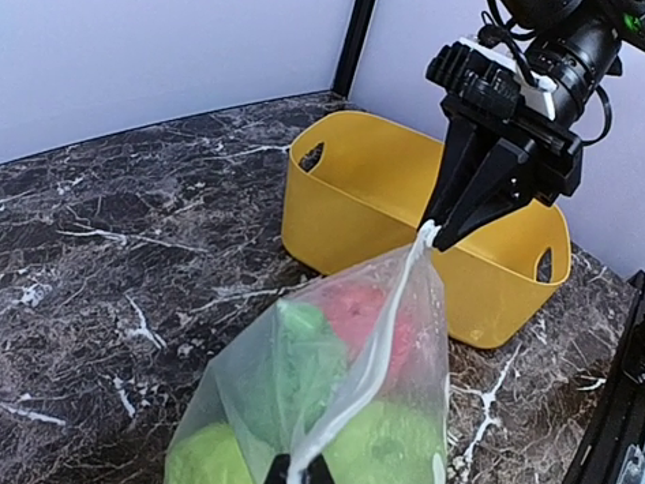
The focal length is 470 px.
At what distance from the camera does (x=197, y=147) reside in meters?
0.65

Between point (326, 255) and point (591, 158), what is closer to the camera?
point (326, 255)

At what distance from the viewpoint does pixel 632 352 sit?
0.51 meters

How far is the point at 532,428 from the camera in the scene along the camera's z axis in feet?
1.33

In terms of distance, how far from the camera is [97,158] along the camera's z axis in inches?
22.34

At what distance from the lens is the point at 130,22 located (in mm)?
570

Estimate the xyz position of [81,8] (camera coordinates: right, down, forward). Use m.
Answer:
(-0.313, -0.305, 0.502)

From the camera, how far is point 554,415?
42.5 centimetres

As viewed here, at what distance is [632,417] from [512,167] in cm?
39.8

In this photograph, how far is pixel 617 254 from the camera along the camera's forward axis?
0.73 meters

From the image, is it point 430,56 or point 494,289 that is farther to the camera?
point 430,56

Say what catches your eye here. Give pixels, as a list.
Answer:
- zipper [379, 333]

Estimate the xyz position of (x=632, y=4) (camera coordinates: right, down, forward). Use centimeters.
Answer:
(20.5, -15.0, 23.2)

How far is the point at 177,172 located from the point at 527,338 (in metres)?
0.48

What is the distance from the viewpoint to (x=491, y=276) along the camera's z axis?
400mm

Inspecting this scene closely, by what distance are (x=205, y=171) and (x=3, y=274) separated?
0.30 meters

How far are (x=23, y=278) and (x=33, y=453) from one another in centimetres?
18.5

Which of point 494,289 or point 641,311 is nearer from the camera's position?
point 494,289
